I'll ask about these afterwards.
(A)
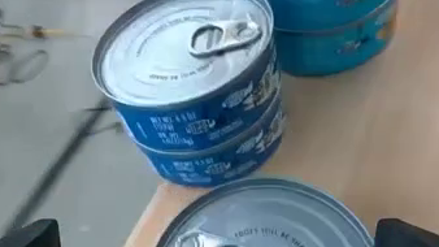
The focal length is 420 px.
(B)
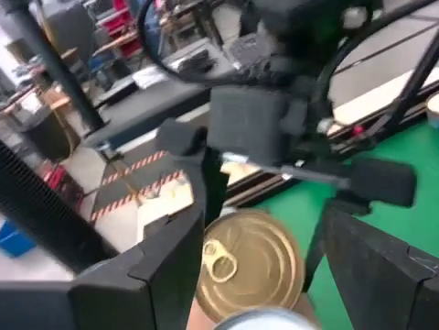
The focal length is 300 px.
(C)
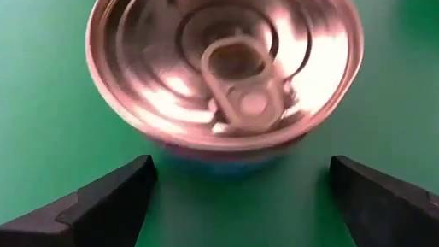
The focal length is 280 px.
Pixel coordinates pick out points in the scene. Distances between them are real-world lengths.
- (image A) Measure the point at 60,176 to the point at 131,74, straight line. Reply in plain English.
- The vector from the point at 60,176 to the point at 131,74 has a length of 1567mm.
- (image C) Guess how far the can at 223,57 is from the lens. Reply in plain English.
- The can at 223,57 lies at roughly 88mm from the camera.
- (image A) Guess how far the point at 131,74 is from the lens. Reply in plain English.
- The point at 131,74 appears at a camera distance of 184mm.
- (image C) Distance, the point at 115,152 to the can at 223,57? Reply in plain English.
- The 3D distance between the point at 115,152 and the can at 223,57 comes to 60mm.
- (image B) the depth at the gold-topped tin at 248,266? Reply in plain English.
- The camera is separated from the gold-topped tin at 248,266 by 214mm.
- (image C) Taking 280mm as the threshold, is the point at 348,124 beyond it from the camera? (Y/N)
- N
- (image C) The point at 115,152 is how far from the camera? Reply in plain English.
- The point at 115,152 is at a depth of 112mm.
